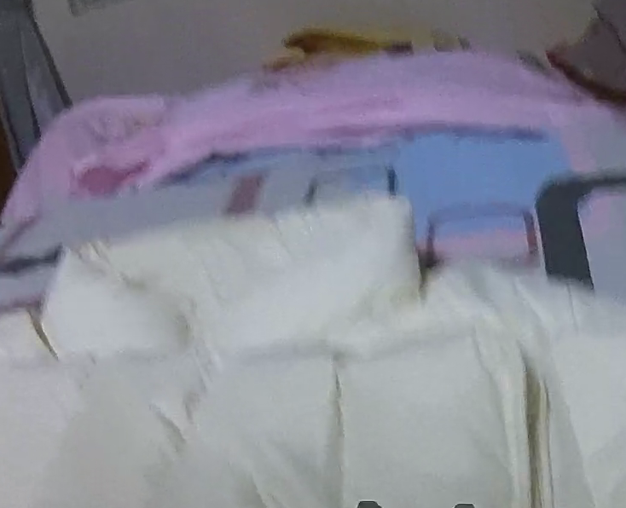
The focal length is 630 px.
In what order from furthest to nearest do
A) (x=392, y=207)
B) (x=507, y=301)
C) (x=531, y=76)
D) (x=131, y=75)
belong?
1. (x=131, y=75)
2. (x=531, y=76)
3. (x=392, y=207)
4. (x=507, y=301)

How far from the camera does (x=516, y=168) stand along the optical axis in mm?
440

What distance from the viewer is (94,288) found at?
336 mm

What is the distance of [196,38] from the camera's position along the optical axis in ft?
5.703

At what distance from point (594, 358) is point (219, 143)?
20.37 inches

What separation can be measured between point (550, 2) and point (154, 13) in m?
1.097

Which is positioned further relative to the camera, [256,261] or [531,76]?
[531,76]

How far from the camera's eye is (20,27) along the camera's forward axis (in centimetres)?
164.4

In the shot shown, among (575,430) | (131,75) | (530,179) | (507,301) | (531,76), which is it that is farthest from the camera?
(131,75)

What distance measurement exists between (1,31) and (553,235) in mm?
1771

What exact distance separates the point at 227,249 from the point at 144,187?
33.3 cm

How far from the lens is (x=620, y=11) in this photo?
1.343 meters

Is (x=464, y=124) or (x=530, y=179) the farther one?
(x=464, y=124)

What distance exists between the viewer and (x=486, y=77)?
0.718 m

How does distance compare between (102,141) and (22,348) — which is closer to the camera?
(22,348)

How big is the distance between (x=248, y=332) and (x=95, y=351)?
85 mm

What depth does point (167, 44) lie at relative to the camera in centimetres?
175.1

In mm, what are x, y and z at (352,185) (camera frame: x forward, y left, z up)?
(468, -28, 51)

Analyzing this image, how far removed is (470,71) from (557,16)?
3.631ft

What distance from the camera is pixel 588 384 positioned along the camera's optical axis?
0.206m

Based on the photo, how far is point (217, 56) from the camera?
5.764 feet

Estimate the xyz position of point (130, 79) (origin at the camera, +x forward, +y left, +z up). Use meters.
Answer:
(1.806, 0.550, 0.528)

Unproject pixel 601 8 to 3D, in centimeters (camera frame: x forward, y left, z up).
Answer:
(141.1, -68.9, 64.8)
